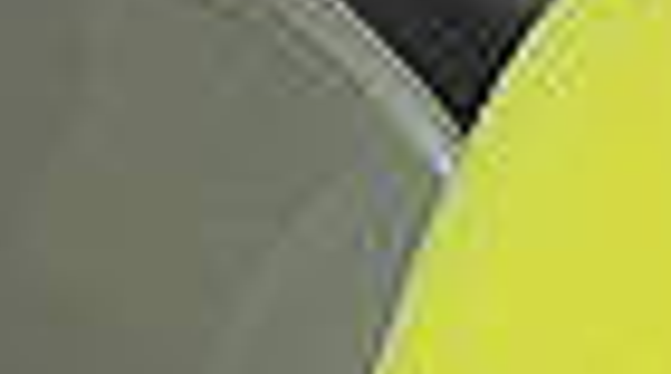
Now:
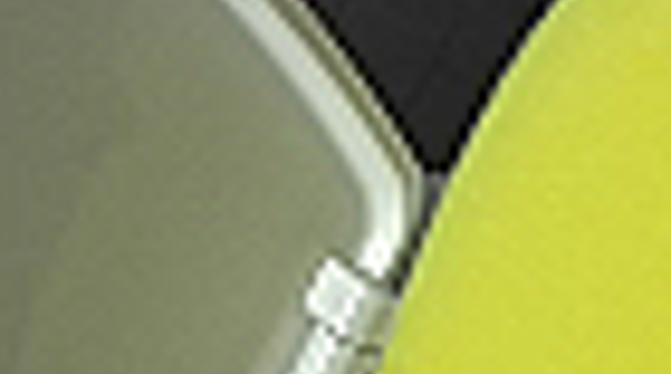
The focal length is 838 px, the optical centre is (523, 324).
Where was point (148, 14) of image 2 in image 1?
[386, 168]
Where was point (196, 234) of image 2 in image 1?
[389, 304]
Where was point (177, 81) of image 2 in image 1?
[395, 208]
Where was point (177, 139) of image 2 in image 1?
[388, 243]
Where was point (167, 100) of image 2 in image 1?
[387, 219]
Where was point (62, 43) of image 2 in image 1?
[336, 184]
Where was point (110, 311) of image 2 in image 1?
[330, 350]
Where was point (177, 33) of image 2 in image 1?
[400, 179]
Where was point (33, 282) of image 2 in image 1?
[291, 328]
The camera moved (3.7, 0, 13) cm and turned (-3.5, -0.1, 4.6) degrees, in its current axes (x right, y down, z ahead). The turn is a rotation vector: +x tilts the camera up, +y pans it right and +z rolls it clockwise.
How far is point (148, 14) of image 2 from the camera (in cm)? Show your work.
Same point in image 1: (386, 168)
Lens distortion: small
Without the rotation = (386, 168) rotated by (3.5, 0.1, -4.6) degrees = (371, 126)
Shift in x = 371 - 148 = 223 px
Pixels from centre = 371 - 523 = -152 px
Depth = (focal length * move right - pixels from centre * move ahead) / shift = (838 * 3.7 - (-152) * 13) / 223 = (3100.6 - (-1976)) / 223 = 5076.6 / 223 = 22.8 cm
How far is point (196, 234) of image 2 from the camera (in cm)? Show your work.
Same point in image 1: (389, 304)
Lens distortion: small
Without the rotation = (389, 304) rotated by (3.5, 0.1, -4.6) degrees = (387, 264)
Shift in x = 387 - 196 = 191 px
Pixels from centre = 387 - 523 = -136 px
Depth = (focal length * move right - pixels from centre * move ahead) / shift = (838 * 3.7 - (-136) * 13) / 191 = (3100.6 - (-1768)) / 191 = 4868.6 / 191 = 25.5 cm
